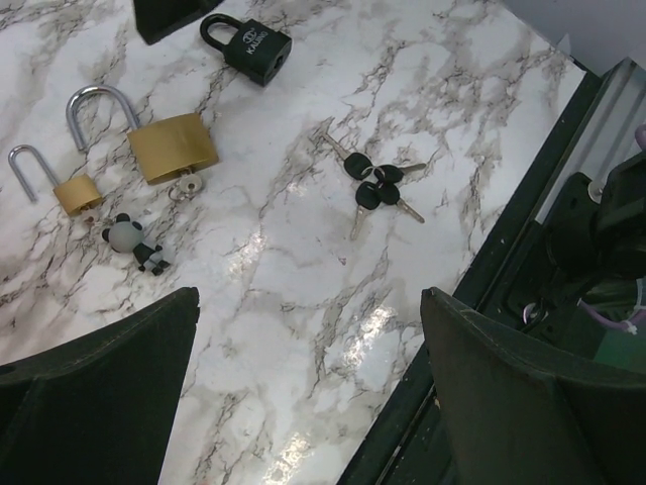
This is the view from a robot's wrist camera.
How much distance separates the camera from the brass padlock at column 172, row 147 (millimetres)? 351
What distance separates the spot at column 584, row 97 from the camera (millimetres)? 514
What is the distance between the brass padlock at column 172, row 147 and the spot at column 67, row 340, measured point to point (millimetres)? 182
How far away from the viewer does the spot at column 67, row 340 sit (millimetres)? 314
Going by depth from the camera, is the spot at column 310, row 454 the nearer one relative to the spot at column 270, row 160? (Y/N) Y
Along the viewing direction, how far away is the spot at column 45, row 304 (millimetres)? 317
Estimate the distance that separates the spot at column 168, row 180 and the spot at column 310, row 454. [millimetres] 272
